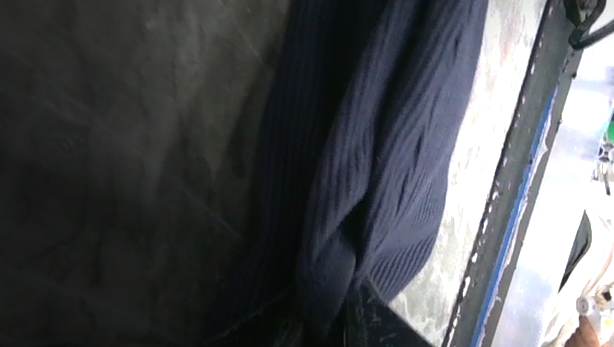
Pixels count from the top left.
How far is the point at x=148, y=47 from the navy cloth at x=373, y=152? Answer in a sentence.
The direct distance between the point at x=148, y=47 and the navy cloth at x=373, y=152 works out to 5.5cm.
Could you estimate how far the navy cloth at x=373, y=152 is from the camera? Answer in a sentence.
The navy cloth at x=373, y=152 appears at a camera distance of 11.7cm.
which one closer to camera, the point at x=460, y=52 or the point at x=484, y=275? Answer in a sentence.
In the comparison between the point at x=460, y=52 and the point at x=484, y=275, the closer to the camera is the point at x=460, y=52.
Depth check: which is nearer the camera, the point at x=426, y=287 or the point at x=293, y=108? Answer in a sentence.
Of the two, the point at x=426, y=287 and the point at x=293, y=108, the one nearest the camera is the point at x=293, y=108.
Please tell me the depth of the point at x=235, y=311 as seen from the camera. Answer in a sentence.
From the viewpoint of this photo, the point at x=235, y=311 is 11.8cm away.
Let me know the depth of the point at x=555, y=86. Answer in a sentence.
The picture puts the point at x=555, y=86 at a depth of 34.4cm.
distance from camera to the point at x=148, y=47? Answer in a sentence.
Judging by eye, the point at x=148, y=47 is 9.3cm from the camera.
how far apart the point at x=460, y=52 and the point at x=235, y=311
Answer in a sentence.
The segment joining the point at x=460, y=52 and the point at x=235, y=311 has a length of 9.2cm.
